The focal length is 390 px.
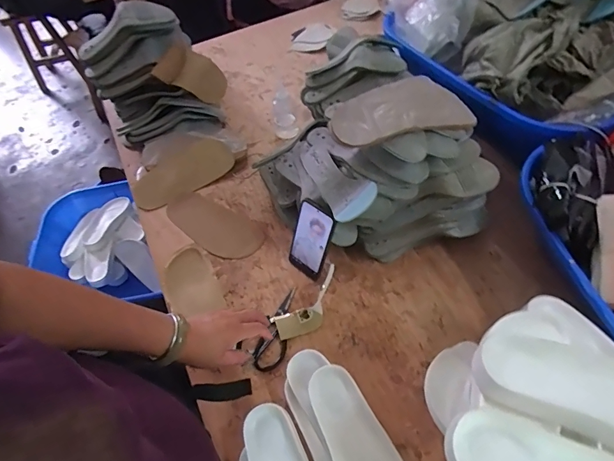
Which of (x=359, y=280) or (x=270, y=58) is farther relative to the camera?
(x=270, y=58)

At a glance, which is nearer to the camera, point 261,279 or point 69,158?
point 261,279

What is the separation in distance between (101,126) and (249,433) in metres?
2.133

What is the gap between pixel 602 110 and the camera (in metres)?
0.750

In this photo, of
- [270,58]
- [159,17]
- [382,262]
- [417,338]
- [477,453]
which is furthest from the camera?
[270,58]

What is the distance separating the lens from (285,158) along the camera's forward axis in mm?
823

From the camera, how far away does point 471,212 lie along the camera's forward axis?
70.2 cm

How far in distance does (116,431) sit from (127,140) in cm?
92.0

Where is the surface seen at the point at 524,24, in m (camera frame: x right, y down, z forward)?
(0.434, -0.410, 0.775)

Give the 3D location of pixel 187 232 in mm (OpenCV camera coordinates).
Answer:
(-267, 5, 873)

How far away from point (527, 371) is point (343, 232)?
0.372 metres

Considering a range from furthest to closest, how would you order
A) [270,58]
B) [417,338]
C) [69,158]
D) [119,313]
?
1. [69,158]
2. [270,58]
3. [417,338]
4. [119,313]

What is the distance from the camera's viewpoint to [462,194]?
0.658m

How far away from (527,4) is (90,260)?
144.3 centimetres

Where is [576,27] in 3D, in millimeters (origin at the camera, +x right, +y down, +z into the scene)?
(510, -383, 736)

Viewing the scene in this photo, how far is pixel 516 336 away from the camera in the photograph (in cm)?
46.0

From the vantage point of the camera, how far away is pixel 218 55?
1.249 metres

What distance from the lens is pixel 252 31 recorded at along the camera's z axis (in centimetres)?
133.8

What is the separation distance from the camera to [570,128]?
71.7 cm

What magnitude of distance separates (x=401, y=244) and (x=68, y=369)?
611 mm

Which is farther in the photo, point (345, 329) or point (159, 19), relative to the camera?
point (159, 19)

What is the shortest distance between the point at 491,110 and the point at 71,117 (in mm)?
2274

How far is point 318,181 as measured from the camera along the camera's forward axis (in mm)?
713
